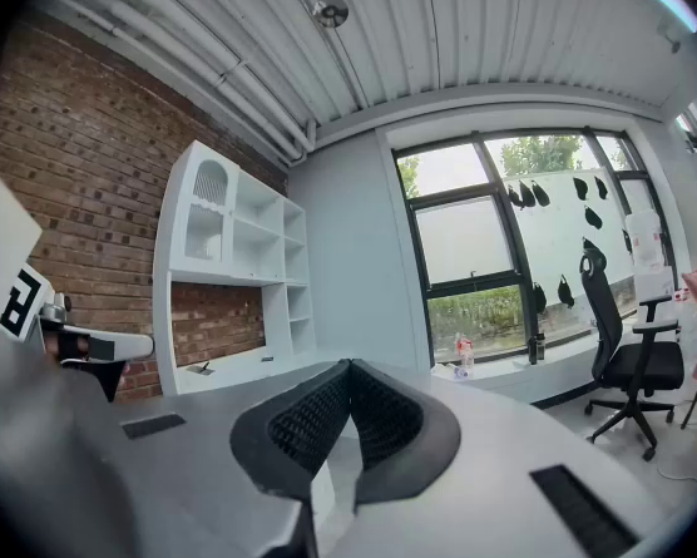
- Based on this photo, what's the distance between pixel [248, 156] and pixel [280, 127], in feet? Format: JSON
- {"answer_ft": 1.2}
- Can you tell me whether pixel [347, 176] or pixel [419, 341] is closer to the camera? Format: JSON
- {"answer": "pixel [419, 341]"}
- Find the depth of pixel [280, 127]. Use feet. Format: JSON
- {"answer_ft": 4.4}
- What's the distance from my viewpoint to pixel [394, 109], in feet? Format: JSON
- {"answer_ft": 4.5}
